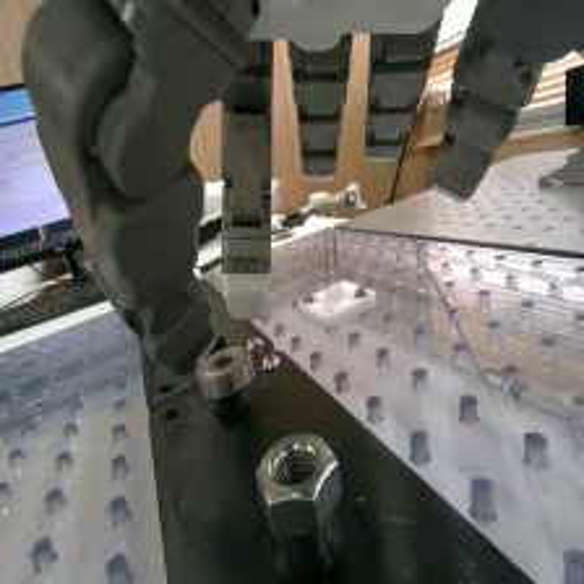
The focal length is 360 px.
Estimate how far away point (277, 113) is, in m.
2.657
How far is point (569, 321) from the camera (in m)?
0.160
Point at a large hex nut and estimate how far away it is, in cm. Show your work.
Pixel: (314, 496)
Edge pixels: (262, 493), (336, 477)
Apparent span = sqrt((336 - 262)**2 + (493 - 477)**2) = 76 px
Real span ~ 1.8 cm
Depth = focal length * real span / apparent span = 360 * 1.8 / 76 = 8.5 cm
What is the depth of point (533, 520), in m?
0.091
